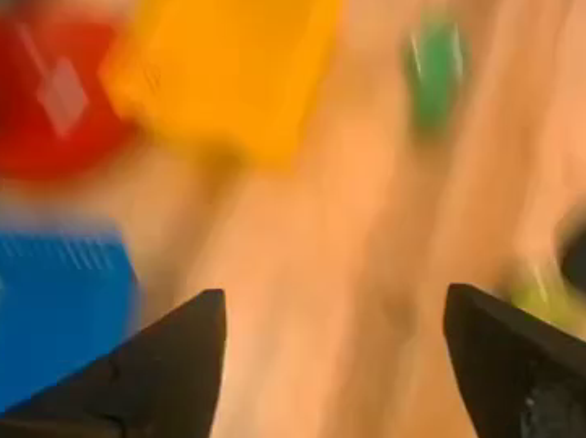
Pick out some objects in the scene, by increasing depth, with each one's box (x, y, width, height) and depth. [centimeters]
- yellow-green object: [510, 269, 70, 64]; 28.9 cm
- green object: [406, 19, 63, 114]; 34.8 cm

